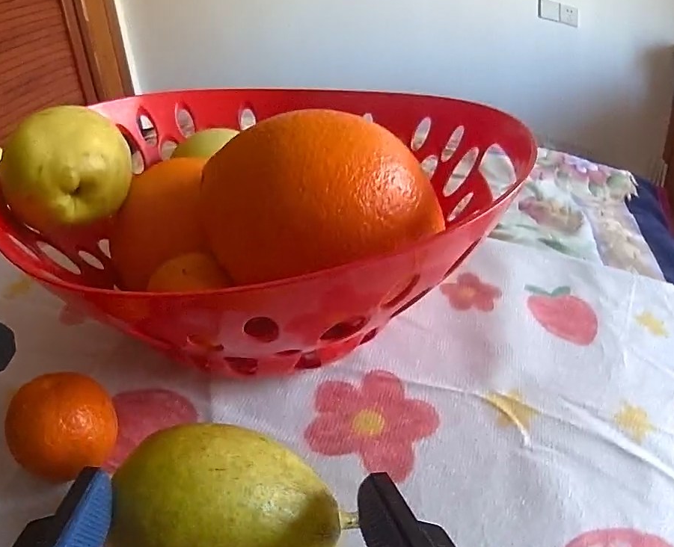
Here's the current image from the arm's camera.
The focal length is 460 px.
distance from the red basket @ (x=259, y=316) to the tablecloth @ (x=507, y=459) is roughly one hundred twenty-three millimetres
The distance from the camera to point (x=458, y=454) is one hundred seventy-three millimetres.
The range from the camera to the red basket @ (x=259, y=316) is one hundred twenty-three millimetres.
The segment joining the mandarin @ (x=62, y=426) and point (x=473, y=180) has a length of two hundred seven millimetres.
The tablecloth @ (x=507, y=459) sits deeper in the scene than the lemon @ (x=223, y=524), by seventy-four millimetres.
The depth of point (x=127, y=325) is one hundred thirty-five millimetres.
